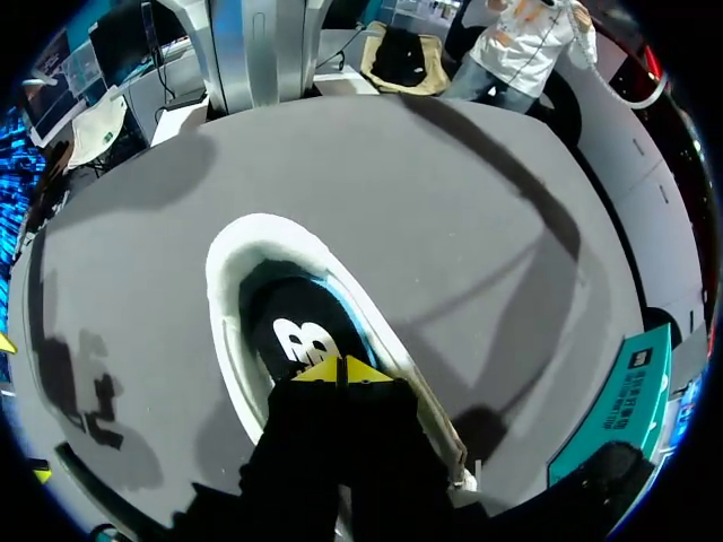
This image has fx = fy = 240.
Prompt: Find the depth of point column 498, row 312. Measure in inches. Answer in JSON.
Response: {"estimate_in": 8.2}

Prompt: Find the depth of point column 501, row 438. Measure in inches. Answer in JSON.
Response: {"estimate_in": 6.4}

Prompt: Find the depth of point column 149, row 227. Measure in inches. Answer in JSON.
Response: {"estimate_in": 7.4}

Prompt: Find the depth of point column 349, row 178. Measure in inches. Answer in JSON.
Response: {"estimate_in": 9.4}

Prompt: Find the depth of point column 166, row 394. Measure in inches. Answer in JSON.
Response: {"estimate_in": 5.5}

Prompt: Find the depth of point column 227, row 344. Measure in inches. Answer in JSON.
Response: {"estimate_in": 3.7}

